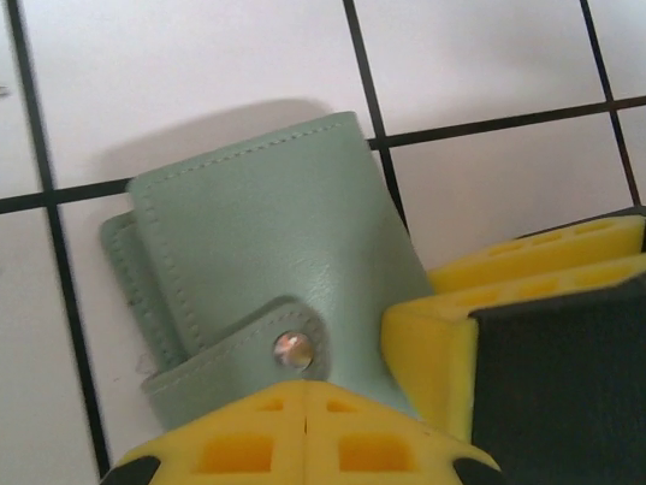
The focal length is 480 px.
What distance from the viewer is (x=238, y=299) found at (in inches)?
4.77

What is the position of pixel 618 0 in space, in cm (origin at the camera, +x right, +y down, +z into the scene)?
(11.9, -9.8, 19.4)

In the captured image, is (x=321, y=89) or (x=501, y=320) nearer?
(x=501, y=320)

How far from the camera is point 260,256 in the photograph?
0.124 metres

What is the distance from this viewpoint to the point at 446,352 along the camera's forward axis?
9.8 centimetres

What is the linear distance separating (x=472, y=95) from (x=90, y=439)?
0.159 m

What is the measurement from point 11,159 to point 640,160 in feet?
0.714

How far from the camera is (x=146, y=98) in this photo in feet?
0.436

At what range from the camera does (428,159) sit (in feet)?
0.525

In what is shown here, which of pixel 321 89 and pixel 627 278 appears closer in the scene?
pixel 627 278

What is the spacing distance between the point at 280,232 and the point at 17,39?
0.089 m

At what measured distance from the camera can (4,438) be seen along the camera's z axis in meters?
0.115

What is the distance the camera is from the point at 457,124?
6.49 inches

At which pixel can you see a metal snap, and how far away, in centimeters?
(295,352), 12.1 centimeters

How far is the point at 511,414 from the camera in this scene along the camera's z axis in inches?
3.65

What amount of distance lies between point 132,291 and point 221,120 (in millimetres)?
55

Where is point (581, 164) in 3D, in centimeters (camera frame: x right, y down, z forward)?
(9.6, -2.9, 18.0)

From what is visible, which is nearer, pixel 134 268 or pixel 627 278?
pixel 627 278

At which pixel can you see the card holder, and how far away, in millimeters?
(267,253), 125 millimeters
